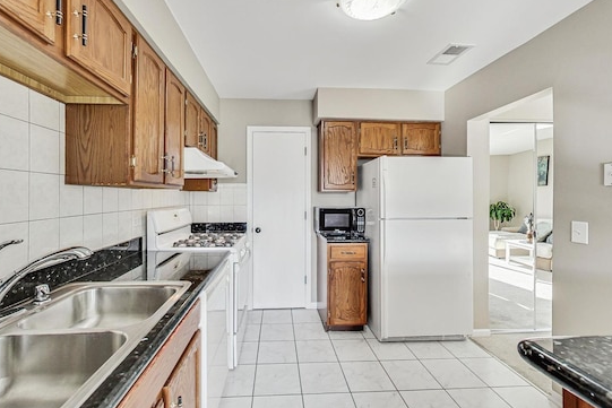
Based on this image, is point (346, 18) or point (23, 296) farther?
point (346, 18)

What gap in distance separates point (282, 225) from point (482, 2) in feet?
8.45

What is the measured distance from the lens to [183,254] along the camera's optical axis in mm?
2211

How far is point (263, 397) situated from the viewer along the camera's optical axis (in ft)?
6.62

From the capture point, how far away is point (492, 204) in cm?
530

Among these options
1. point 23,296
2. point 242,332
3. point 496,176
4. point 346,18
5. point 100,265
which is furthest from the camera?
point 496,176

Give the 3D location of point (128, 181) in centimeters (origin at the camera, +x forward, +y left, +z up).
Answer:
(150, 84, 10)

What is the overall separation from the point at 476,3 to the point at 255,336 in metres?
2.97

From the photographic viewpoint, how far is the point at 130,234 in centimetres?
210

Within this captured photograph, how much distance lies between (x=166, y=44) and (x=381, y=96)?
222 cm

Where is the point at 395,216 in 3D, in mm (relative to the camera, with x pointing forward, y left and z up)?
(2875, -776, -115)

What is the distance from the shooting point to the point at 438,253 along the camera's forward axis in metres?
2.91

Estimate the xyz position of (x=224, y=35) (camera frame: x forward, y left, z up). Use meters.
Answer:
(2.32, 0.58, 1.19)

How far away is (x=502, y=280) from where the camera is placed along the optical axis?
477 centimetres

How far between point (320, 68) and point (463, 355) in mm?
2711

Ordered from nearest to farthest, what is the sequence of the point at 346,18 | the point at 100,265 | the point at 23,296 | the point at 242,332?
the point at 23,296, the point at 100,265, the point at 346,18, the point at 242,332

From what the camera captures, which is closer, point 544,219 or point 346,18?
point 346,18

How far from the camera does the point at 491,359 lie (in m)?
2.63

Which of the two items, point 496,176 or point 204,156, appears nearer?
point 204,156

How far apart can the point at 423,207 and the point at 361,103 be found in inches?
50.4

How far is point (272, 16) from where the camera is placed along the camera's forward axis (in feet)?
6.84

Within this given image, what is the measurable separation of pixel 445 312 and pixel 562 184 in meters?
1.41

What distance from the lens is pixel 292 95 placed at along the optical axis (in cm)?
361
